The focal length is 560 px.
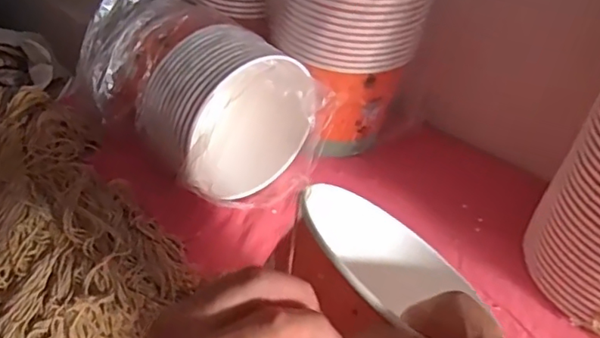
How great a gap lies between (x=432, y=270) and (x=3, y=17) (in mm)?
1365

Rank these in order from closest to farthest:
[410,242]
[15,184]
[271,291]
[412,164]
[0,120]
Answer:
[271,291], [410,242], [15,184], [0,120], [412,164]

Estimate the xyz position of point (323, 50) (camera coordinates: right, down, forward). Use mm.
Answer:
(23, -122, 579)

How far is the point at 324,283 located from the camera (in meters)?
0.341

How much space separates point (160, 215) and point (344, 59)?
0.251m

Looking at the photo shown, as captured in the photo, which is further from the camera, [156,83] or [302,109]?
[302,109]

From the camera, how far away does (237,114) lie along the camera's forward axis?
53.5 centimetres

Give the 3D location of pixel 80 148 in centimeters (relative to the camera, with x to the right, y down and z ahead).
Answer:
(-25.4, -2.3, 61.8)

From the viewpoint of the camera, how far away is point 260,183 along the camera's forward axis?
62.8cm

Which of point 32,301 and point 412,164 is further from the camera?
point 412,164

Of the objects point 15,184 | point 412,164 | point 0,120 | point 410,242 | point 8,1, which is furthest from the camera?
point 8,1

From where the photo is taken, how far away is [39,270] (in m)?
0.489

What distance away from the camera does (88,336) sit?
1.511 ft

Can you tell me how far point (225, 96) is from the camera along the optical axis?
519 millimetres

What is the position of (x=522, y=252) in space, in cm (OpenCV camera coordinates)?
(22.0, 8.3, 61.1)

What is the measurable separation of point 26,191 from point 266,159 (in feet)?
0.847

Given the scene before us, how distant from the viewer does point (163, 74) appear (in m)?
0.565

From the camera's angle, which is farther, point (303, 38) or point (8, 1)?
point (8, 1)

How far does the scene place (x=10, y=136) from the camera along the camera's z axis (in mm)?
576

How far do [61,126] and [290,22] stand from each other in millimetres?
291

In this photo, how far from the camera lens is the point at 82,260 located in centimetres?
49.2

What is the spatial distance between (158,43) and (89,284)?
260mm

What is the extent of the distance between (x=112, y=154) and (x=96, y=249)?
0.138 meters
